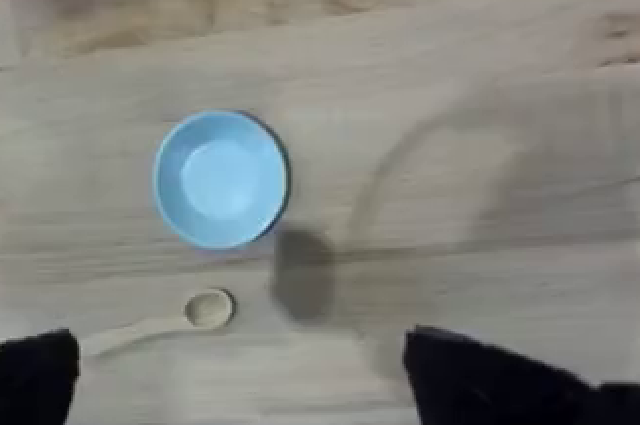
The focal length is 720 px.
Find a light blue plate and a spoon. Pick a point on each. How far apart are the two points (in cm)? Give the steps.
Light blue plate: at (219, 174), depth ≈ 42.0 cm
Spoon: at (207, 315), depth ≈ 43.8 cm
Offset across the image ≈ 8.4 cm
Depth offset = 43.8 - 42.0 = 1.8 cm
Total distance = √(offset across the image² + depth offset²) = √(8.4² + 1.8²) = 8.6 cm
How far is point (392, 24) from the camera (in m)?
0.39
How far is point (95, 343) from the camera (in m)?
0.46
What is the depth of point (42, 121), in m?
0.44
